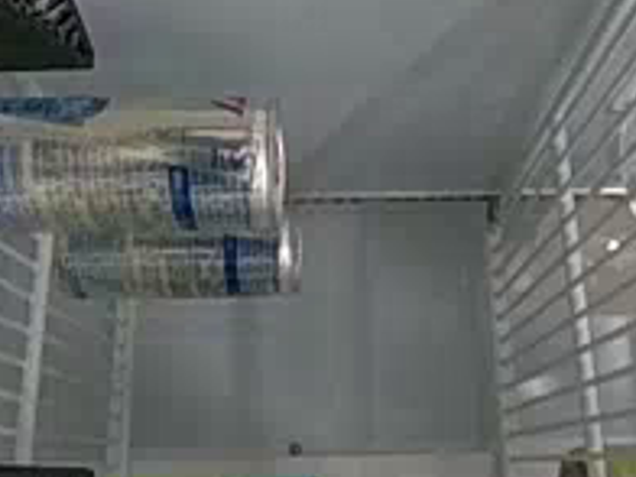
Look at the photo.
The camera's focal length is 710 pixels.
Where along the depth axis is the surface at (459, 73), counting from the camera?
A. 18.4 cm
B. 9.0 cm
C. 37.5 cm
C.
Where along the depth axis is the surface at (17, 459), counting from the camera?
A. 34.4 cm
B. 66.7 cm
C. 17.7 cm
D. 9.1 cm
A.
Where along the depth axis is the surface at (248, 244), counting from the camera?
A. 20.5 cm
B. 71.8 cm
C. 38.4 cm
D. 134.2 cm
C.
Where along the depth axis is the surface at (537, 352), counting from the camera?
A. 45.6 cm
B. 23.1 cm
A.
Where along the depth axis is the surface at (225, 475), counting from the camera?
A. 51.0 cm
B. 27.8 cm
A.
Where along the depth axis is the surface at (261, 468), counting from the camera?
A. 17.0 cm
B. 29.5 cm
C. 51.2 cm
C.
